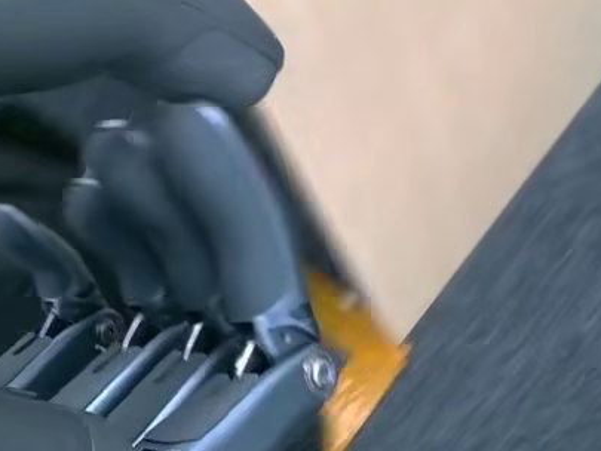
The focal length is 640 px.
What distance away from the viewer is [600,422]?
0.644 meters

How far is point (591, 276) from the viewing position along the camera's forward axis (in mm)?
725

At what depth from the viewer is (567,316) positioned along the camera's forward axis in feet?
2.327

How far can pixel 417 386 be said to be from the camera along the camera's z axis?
71.0cm

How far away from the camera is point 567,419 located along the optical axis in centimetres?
65.4

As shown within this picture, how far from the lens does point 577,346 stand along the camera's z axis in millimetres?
689

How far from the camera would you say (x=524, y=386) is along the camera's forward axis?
0.683 m

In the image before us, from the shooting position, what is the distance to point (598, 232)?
0.750 meters

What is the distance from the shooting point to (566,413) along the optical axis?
0.657m
